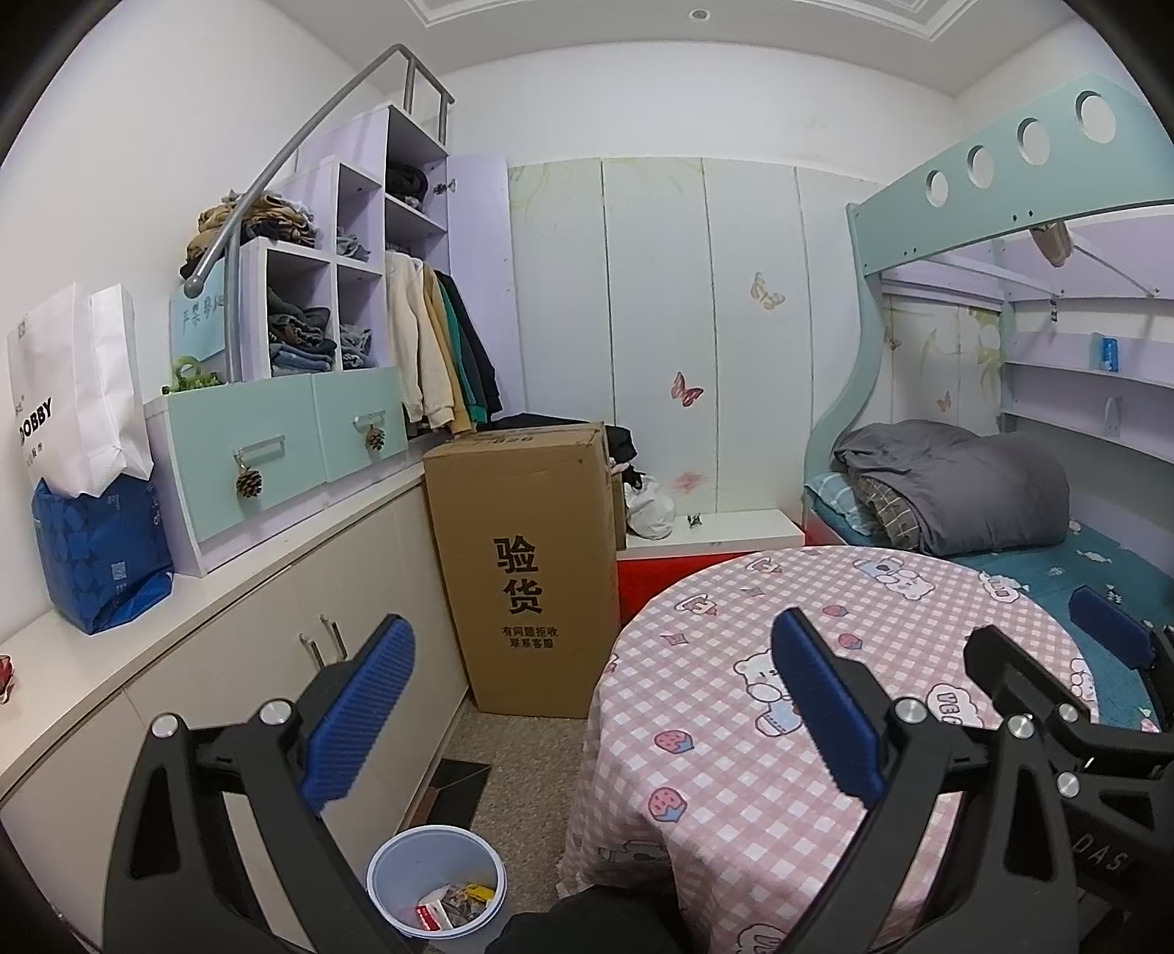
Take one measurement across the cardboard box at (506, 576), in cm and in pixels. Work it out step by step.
Actual size: about 44.7 cm
Edges: (445, 581), (615, 568)
Apparent size = sqrt((615 - 445)^2 + (581 - 568)^2) = 170 px
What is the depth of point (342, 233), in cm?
95.5
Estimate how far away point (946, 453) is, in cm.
117.3
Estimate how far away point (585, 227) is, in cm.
150.3
